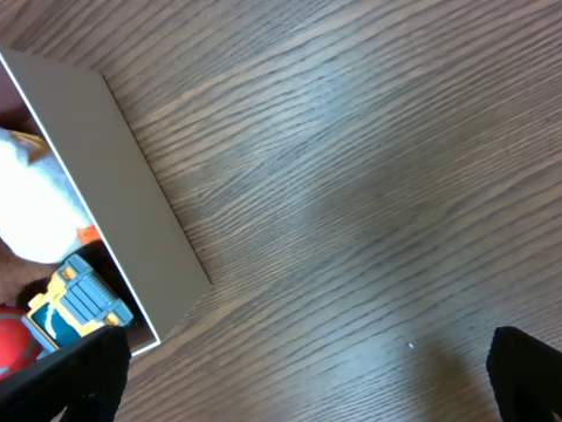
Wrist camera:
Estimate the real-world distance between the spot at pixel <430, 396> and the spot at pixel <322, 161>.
211 millimetres.
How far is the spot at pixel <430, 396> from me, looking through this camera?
303 millimetres.
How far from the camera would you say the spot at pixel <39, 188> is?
253 millimetres.
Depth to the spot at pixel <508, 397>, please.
82 millimetres.
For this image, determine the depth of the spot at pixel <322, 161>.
285 millimetres.
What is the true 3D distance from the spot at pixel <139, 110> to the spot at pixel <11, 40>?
119 millimetres.
